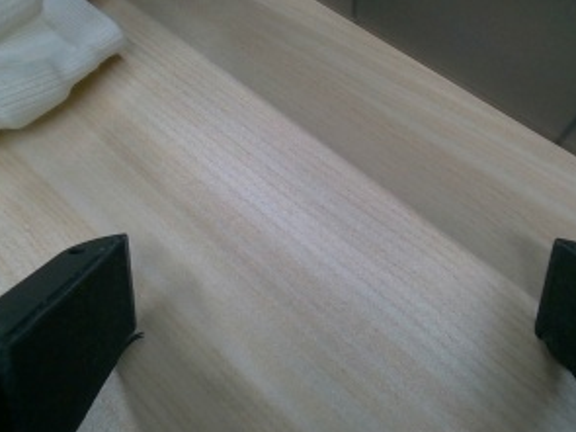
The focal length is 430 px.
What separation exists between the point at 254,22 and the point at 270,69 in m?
0.023

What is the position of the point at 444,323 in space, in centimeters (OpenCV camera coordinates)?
(3.6, 2.5, 9.8)

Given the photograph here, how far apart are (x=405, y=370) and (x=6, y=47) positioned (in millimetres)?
144

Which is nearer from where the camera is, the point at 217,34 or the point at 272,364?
the point at 272,364

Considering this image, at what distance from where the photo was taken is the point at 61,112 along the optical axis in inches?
5.09

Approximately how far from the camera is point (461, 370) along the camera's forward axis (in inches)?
3.66

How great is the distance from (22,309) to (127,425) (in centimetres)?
4.3

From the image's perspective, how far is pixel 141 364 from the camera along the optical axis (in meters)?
0.095

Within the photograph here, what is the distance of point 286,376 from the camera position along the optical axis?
0.093 metres

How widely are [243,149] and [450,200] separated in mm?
58

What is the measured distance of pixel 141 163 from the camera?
0.120 m

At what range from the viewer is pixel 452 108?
0.413 ft

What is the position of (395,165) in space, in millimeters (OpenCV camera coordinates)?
(30, -14, 117)

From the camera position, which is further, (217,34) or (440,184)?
(217,34)

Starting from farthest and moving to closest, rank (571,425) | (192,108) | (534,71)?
1. (192,108)
2. (534,71)
3. (571,425)

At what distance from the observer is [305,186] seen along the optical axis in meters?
0.115

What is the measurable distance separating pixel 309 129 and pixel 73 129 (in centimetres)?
7.0

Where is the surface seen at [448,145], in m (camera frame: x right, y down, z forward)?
(0.046, -0.020, 0.120)

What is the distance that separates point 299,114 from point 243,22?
1.76 inches

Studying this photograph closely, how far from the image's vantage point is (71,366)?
0.219 ft

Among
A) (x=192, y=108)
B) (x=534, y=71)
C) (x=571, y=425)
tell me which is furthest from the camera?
(x=192, y=108)

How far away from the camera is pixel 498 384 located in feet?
0.300

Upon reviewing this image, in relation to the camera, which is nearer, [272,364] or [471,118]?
[272,364]
